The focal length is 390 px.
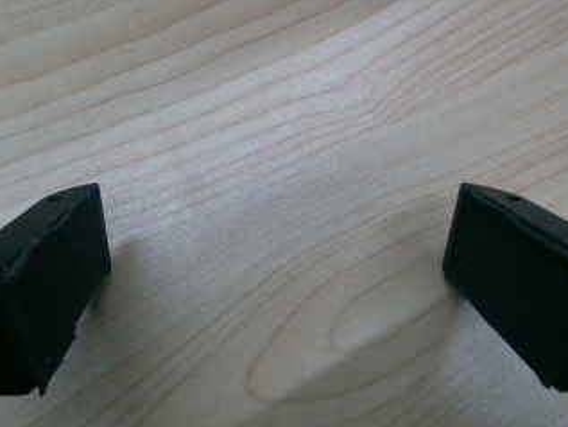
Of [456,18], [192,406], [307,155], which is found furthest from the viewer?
[456,18]

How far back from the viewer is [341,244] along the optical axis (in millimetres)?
106

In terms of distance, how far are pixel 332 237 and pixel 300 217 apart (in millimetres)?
10

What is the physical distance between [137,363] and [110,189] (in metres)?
0.047

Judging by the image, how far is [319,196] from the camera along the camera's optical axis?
11.0cm

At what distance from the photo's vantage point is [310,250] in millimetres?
104

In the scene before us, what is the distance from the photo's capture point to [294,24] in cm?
13.4

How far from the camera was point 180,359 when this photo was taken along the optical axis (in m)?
0.091

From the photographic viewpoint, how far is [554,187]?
4.65 inches

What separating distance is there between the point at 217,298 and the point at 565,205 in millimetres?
101

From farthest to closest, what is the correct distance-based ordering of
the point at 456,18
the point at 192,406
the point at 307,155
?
the point at 456,18 > the point at 307,155 > the point at 192,406

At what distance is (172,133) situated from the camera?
0.372 feet

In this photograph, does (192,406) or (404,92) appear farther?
(404,92)

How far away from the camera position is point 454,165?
11.8 centimetres

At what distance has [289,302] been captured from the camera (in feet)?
0.323

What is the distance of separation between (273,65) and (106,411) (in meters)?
0.109

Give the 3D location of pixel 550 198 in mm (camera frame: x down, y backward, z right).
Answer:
(-4, -117, 76)

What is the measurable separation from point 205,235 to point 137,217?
19mm

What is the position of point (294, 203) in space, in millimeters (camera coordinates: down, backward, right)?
(-3, -109, 3)

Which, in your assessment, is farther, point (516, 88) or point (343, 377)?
point (516, 88)

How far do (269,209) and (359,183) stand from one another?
2.7cm

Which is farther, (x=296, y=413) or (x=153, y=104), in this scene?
(x=153, y=104)

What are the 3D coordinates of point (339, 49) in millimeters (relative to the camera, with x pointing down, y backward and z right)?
(-55, -132, 18)
